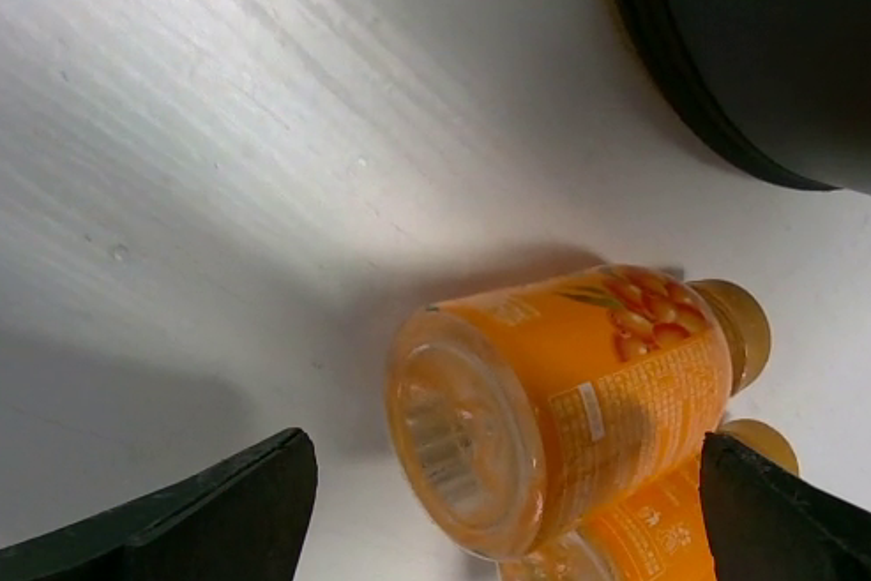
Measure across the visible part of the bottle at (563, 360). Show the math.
True size ~ 5.5 cm
Opposite edges: (521, 287), (637, 485)
Size in pixels = sqrt((637 - 521)**2 + (485 - 287)**2) = 229 px
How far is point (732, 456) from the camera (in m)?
0.126
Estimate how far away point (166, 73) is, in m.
0.140
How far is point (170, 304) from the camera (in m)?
0.160
